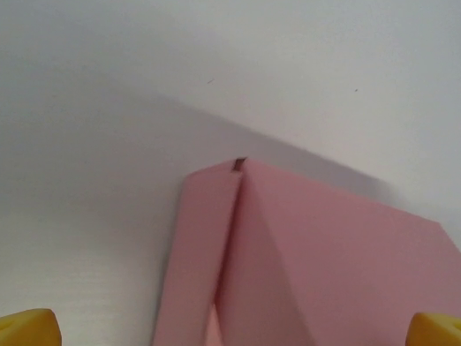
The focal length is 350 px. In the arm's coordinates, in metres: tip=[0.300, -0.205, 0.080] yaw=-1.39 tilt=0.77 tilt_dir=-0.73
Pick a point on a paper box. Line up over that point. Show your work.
Paper box: at (333, 297)
Going straight down, the gripper lands at: (142, 279)
Gap right in the image ~ 0.029 m
Gap up in the image ~ 0.005 m (measured parallel to the ground, though from here the point appears below the landing spot)
Image right, in the arm's axes = (cos(yaw), sin(yaw)) = (cos(-1.39), sin(-1.39)) = (0.180, -0.984)
Image up, in the arm's axes = (-sin(yaw), cos(yaw)) = (0.984, 0.180)
Move = gap right * image right + gap up * image up = 0.029 * (0.180, -0.984) + 0.005 * (0.984, 0.180) = (0.010, -0.028) m
Target = tip + move = (0.300, -0.205) + (0.010, -0.028) = (0.310, -0.233) m
Length of the move = sqrt(0.010**2 + (-0.028)**2) = 0.030 m
Lined up to begin with (within 0.02 m)? 0.030 >= 0.02, so no
